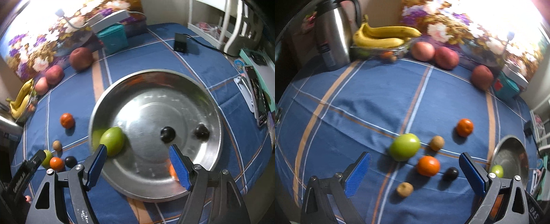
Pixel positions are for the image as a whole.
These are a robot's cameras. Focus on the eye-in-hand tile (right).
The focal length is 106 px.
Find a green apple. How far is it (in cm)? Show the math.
Location: (404, 146)
Edges: (393, 158), (416, 135)
Span in pixels = sqrt((416 - 393)**2 + (158 - 135)**2) = 33 px
Real span ~ 5.1 cm
Depth = focal length * real span / span in pixels = 106 * 5.1 / 33 = 16.4 cm
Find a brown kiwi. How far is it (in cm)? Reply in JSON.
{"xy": [405, 189], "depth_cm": 13.5}
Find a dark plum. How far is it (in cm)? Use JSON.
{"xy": [450, 173], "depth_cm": 15.3}
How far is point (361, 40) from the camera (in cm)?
21.7
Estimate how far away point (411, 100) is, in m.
0.226
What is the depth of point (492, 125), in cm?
22.8
